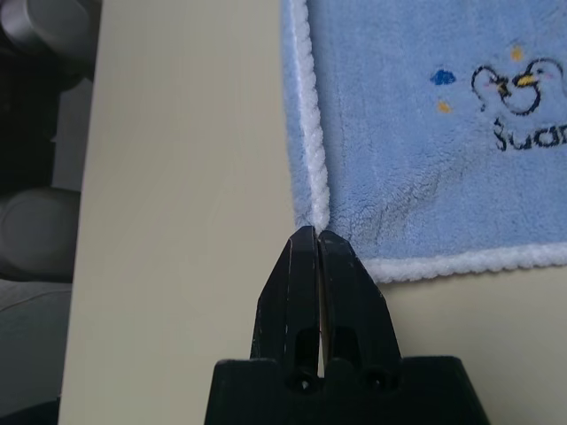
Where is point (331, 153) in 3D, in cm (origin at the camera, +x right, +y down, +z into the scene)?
(2.3, -2.6, 15.3)

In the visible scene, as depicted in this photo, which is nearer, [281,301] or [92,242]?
[281,301]

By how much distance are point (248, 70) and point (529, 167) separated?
13.7 cm

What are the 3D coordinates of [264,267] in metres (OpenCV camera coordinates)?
(-0.006, 0.024, 0.155)

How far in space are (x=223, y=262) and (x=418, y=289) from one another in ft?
0.28

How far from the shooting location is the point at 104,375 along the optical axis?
0.15 m

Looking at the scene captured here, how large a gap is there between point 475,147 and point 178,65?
0.15m

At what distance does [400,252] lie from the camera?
5.57 inches

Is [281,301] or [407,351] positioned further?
[407,351]

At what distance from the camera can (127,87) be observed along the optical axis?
0.19m

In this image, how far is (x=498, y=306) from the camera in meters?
0.14

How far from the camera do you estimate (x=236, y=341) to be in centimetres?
14.9

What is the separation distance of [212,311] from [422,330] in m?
0.09

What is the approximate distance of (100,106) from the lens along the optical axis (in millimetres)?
186

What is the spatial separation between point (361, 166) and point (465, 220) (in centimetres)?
4.7

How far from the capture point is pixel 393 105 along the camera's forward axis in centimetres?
15.5

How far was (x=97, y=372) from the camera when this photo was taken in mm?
152

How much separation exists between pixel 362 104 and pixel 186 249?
103 millimetres

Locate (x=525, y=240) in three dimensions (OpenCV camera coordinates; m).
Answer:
(0.098, 0.011, 0.138)

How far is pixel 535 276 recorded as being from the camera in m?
0.14
